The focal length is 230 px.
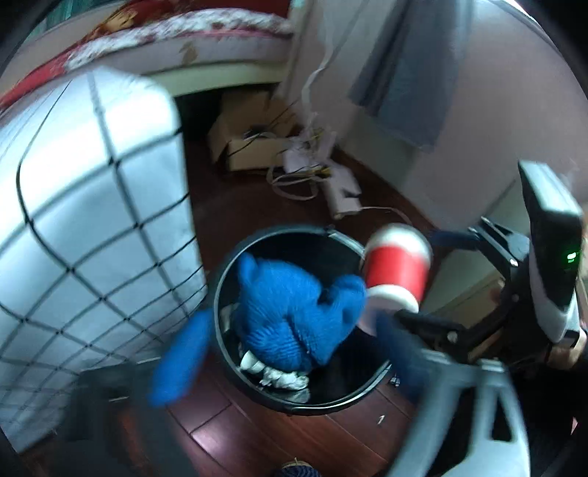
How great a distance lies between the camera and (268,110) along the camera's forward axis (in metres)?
0.813

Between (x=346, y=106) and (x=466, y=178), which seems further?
(x=346, y=106)

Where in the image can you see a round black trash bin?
[331, 398]

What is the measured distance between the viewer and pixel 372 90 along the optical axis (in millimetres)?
470

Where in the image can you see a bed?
(184, 48)

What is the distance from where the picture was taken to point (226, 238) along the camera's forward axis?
569 millimetres

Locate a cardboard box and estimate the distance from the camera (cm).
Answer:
(250, 143), 66.0 cm

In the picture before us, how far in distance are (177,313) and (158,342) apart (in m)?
0.060

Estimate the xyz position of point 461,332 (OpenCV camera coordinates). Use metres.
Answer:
(0.110, 0.052, 0.104)

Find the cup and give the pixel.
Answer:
(397, 268)

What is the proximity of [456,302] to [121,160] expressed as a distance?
0.579m

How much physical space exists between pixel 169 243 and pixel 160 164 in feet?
0.182

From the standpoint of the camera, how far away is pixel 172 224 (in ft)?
0.383

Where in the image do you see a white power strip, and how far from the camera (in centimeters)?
[342, 195], 67.1 centimeters

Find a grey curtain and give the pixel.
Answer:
(412, 73)

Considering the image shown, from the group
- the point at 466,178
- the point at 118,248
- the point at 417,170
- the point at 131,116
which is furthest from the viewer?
the point at 417,170

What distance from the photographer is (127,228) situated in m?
0.092

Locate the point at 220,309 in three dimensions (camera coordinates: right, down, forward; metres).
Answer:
(-0.081, 0.072, 0.258)

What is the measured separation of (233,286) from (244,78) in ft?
2.498

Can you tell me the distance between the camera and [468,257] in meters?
0.477

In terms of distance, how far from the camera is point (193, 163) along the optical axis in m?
0.713

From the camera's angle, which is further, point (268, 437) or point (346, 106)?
point (346, 106)

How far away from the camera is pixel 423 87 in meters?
0.355
